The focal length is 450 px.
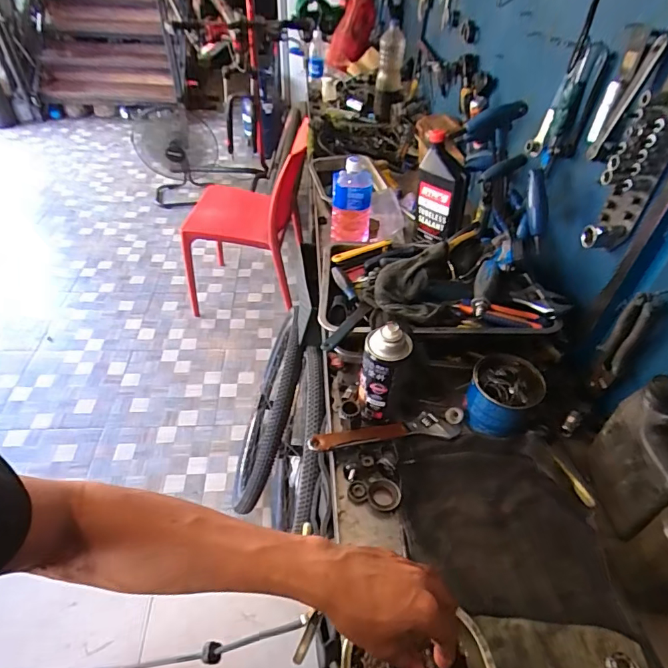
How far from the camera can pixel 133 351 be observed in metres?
1.952

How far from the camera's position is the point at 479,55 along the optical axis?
1155 millimetres

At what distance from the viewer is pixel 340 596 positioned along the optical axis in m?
0.362

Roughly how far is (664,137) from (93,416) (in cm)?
185.3

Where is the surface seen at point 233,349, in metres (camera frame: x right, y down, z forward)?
(-0.449, 0.070, 2.007)

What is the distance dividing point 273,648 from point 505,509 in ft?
2.970

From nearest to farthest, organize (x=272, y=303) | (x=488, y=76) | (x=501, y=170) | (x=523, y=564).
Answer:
(x=523, y=564), (x=501, y=170), (x=488, y=76), (x=272, y=303)

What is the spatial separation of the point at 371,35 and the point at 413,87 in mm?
663

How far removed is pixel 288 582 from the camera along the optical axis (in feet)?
1.202

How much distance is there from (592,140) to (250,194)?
5.389 ft

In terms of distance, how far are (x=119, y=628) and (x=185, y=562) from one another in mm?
1165

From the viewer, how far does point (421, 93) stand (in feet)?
4.993

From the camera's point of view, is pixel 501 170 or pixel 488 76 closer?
pixel 501 170

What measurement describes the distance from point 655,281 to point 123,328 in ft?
6.677

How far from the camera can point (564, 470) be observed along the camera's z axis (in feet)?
2.071

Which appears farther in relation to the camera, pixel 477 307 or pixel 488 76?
pixel 488 76

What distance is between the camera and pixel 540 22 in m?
0.868

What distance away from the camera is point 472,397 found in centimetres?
67.3

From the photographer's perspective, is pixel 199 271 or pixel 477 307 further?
pixel 199 271

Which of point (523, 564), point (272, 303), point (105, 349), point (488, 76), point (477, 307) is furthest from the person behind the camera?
point (272, 303)

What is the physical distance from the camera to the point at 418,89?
5.026 ft

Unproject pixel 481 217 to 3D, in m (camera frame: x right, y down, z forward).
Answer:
(0.344, -0.272, 1.048)

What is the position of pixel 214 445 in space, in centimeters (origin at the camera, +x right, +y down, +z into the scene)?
(-44.4, 41.7, 167.1)
